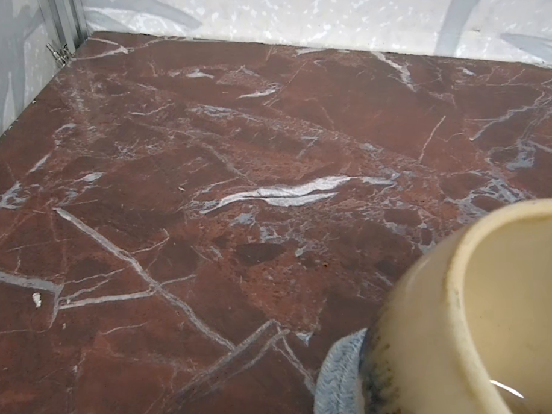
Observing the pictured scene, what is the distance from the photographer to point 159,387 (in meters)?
0.174

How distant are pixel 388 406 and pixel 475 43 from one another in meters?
0.407

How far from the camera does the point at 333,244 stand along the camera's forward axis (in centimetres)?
23.9

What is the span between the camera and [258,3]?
0.414 meters

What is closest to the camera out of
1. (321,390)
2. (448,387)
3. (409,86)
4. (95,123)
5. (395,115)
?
(448,387)

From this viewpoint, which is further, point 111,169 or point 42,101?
point 42,101

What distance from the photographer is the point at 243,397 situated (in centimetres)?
17.6

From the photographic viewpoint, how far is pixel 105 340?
0.607ft

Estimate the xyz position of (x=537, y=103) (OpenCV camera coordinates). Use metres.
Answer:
(0.192, -0.073, 0.350)

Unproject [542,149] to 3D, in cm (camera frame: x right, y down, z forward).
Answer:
(17.4, -3.6, 31.2)

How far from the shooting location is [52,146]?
10.86 inches

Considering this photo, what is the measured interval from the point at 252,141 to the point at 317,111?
63 millimetres

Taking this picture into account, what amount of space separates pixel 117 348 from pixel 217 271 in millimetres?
63

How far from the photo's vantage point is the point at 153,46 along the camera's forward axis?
0.382 meters

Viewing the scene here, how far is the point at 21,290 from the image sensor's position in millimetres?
197

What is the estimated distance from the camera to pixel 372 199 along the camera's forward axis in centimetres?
26.6

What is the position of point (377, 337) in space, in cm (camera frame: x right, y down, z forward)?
(2.5, 3.2, 11.2)

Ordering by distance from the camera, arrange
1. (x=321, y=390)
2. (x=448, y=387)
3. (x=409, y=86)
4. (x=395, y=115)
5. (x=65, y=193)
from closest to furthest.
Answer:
(x=448, y=387)
(x=321, y=390)
(x=65, y=193)
(x=395, y=115)
(x=409, y=86)

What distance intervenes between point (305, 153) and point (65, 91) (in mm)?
208

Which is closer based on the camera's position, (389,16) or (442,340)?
(442,340)

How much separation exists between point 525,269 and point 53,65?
0.471 meters

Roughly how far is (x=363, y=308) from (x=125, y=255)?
12.9 centimetres
